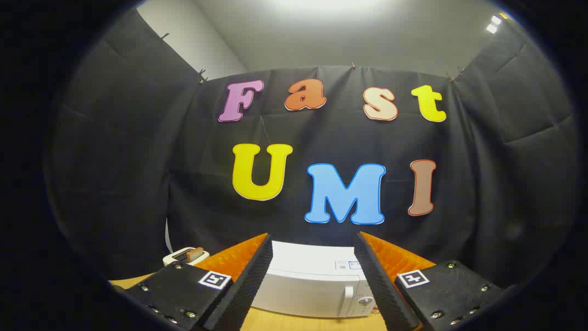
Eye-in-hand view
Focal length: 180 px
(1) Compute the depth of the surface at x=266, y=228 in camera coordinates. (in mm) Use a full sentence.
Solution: In camera coordinates, the surface at x=266, y=228 has a depth of 773 millimetres.
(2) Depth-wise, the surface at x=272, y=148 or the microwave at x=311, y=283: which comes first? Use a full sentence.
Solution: Comparing how far the surface at x=272, y=148 and the microwave at x=311, y=283 are from the camera, the nearer is the microwave at x=311, y=283.
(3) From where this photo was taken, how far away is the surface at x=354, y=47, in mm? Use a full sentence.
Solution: In this image, the depth of the surface at x=354, y=47 is roughly 1675 millimetres.
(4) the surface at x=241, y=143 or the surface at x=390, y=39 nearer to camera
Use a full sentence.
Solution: Weighing the surface at x=241, y=143 against the surface at x=390, y=39 for camera distance, the nearer is the surface at x=241, y=143.
